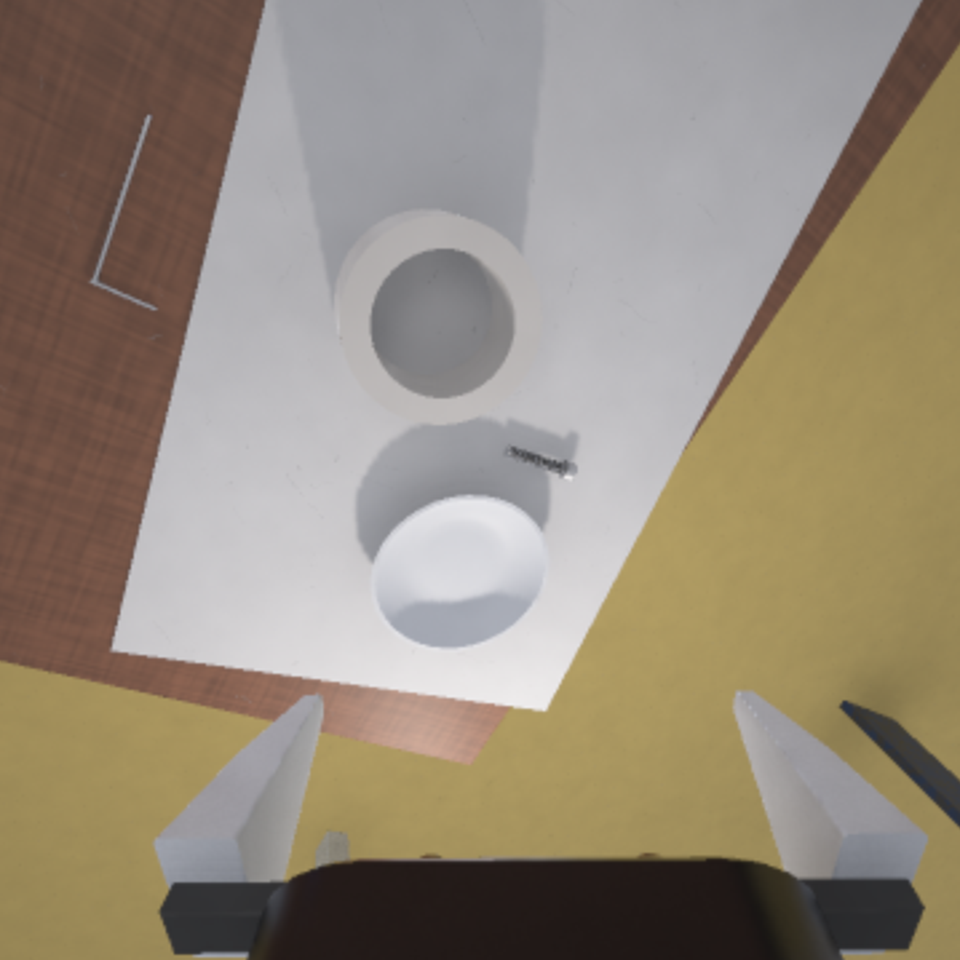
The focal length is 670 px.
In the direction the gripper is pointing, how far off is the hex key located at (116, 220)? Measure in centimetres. Counting only the direction the gripper points, the hex key located at (116, 220) is ahead of the jaw tips by 22.8 centimetres.
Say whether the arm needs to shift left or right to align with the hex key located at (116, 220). To reach the hex key located at (116, 220), the hand has to go left.
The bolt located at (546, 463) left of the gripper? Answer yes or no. no
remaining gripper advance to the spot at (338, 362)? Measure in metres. Depth-wise, along the approach, the spot at (338, 362) lies in front of the fingers by 0.259 metres.
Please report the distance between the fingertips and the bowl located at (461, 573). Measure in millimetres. Measured from the fingertips, the bowl located at (461, 573) is 310 millimetres away.
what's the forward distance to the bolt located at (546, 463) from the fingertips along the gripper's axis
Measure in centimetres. Depth-wise, along the approach, the bolt located at (546, 463) lies in front of the fingers by 28.7 centimetres.
